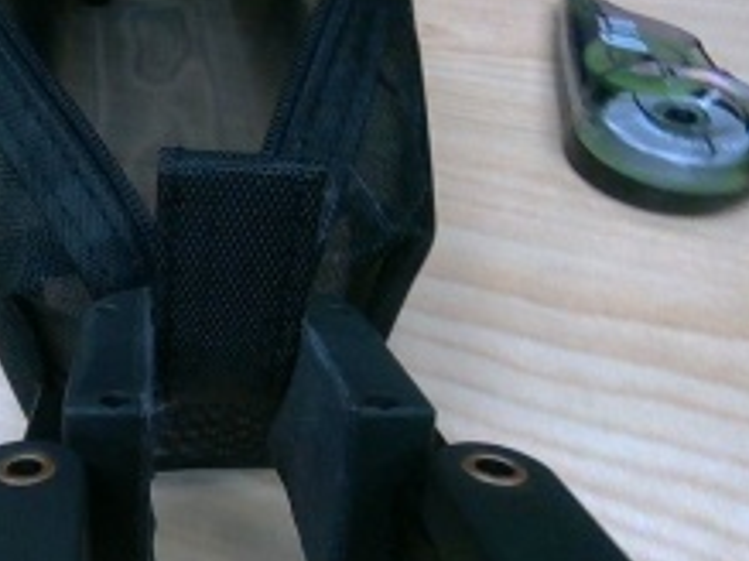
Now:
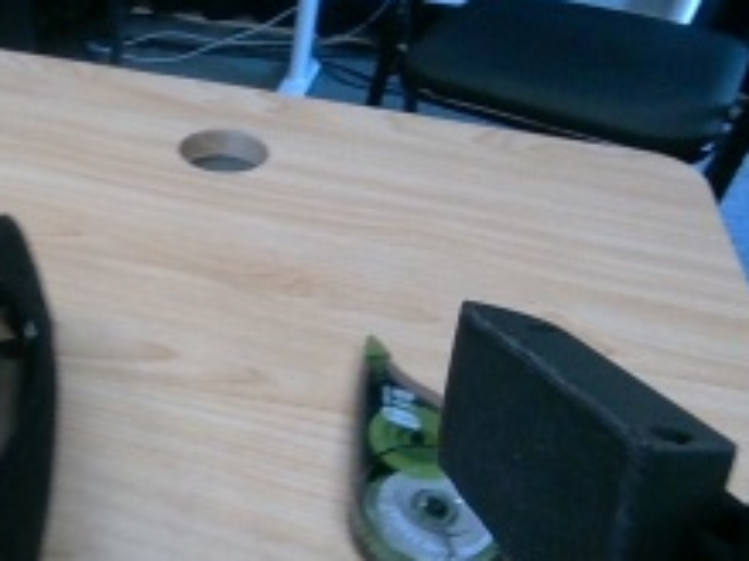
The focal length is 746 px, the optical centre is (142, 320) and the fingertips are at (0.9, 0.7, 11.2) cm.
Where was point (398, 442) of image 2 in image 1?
[625, 62]
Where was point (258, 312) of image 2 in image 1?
out of view
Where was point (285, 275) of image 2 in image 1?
out of view
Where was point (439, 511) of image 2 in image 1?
[686, 118]
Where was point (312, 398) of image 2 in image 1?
[501, 47]
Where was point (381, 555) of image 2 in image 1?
[623, 165]
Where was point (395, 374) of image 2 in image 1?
[608, 8]
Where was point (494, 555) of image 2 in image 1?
out of view
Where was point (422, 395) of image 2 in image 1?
[645, 23]
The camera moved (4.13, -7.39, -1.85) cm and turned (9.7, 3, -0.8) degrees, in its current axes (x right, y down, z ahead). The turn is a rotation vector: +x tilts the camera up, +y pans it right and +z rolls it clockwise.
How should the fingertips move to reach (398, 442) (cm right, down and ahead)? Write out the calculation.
In image 1: (625, 62)
Lens distortion: small
Without the rotation = (625, 62) rotated by (-9.7, -3, 0.8) degrees = (556, 208)
Disparity in y = 208 - 442 = -234 px
Pixels from centre = 208 - 320 = -112 px
Depth = (focal length * move down - pixels from centre * move ahead) / disparity = (746 * (-7.39) - (-112) * (-1.85)) / (-234) = (-5512.94 - 207.2) / (-234) = -5720.14 / (-234) = 24.4 cm
Right of the camera = (x - centre x) * depth / focal length = (398 - 142) * 24.4 / 746 = 8.4 cm
Down from the camera = (y - centre y) * depth / focal length = (442 - 320) * 24.4 / 746 = 4.0 cm
From the fingertips = (right, down, depth) - fingertips = (8.4, 4.0, 24.4) - (0.9, 0.7, 11.2) = (7.5, 3.3, 13.2) cm
Is that point where the fingertips would close? no
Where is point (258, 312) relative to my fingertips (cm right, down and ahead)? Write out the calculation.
In image 1: out of view, so can't triangulate
Depth ~ 31.0 cm
Right of the camera = (x - centre x) * depth / focal length = (258 - 142) * 31.0 / 746 = 4.8 cm
Down from the camera = (y - centre y) * depth / focal length = (312 - 320) * 31.0 / 746 = -0.3 cm
From the fingertips = (right, down, depth) - fingertips = (4.8, -0.3, 31.0) - (0.9, 0.7, 11.2) = (3.9, -1.0, 19.8) cm
Is that point where the fingertips would close? no
